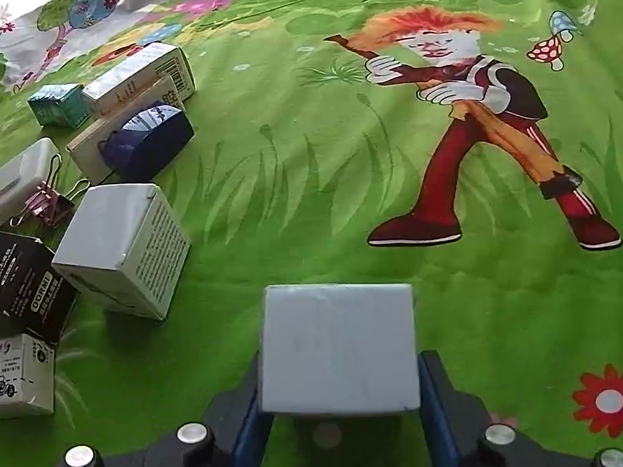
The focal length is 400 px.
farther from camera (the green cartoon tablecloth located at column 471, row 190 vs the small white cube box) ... The green cartoon tablecloth.
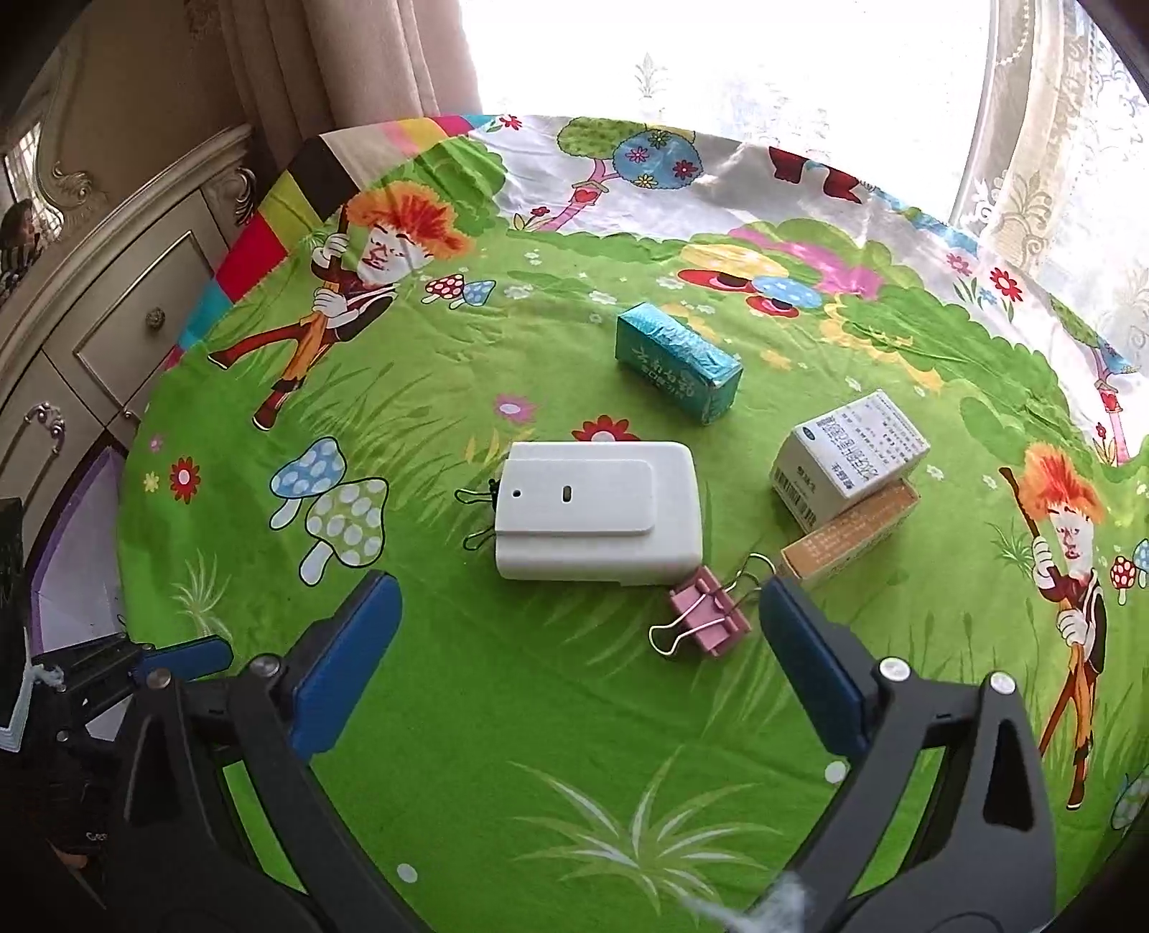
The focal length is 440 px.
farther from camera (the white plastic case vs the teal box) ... The teal box.
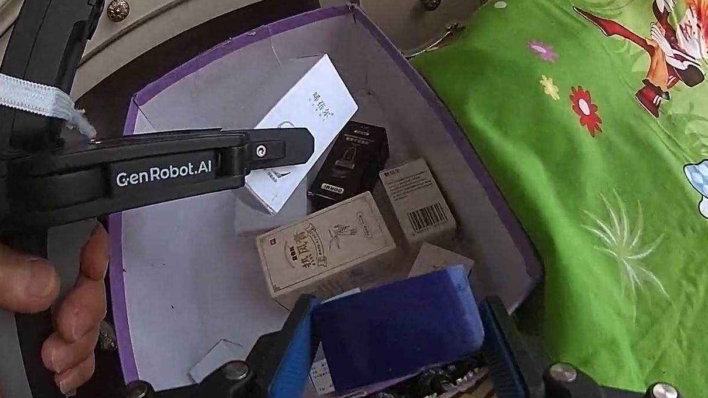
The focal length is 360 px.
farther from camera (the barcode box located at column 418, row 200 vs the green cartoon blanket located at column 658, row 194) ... The barcode box.
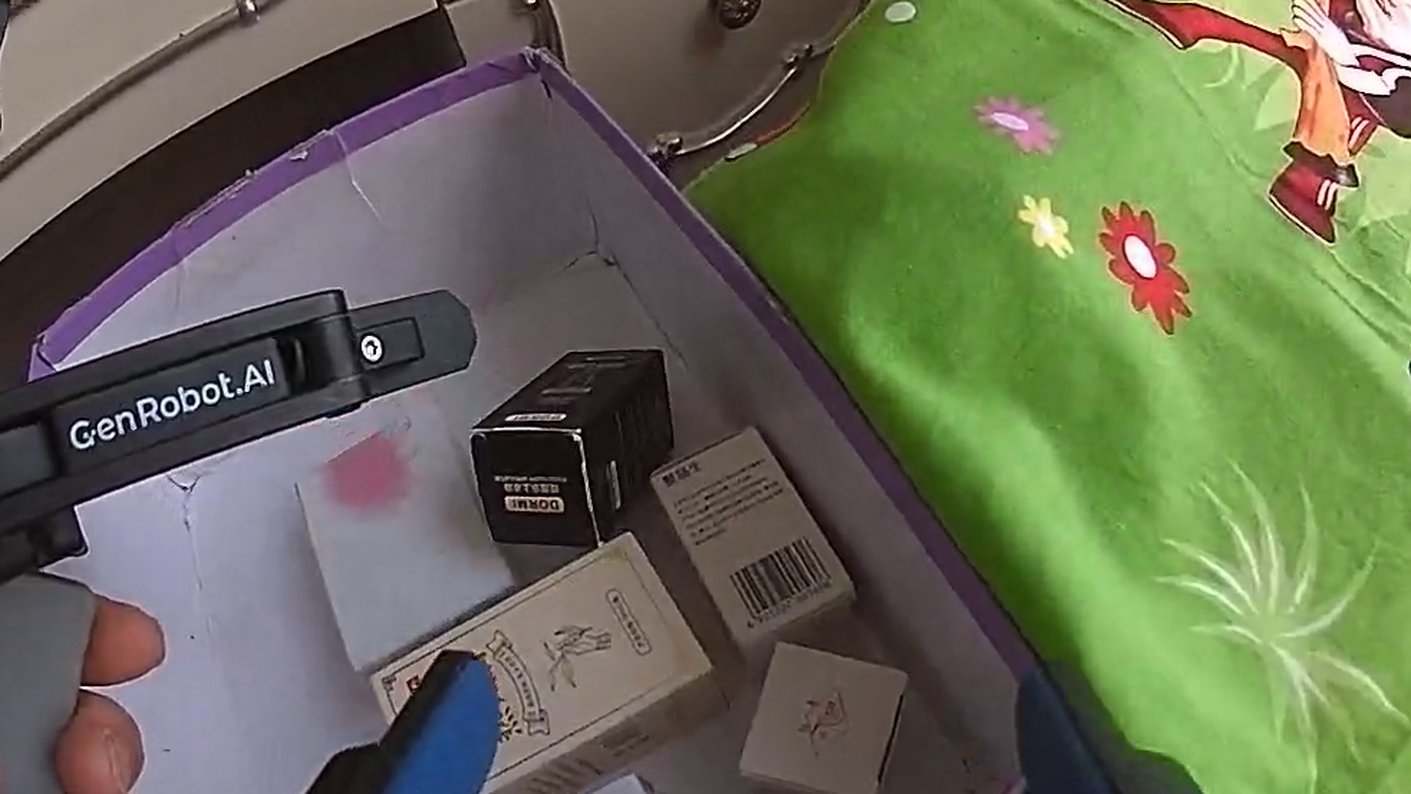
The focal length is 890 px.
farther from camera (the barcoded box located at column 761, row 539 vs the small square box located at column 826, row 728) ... The barcoded box.
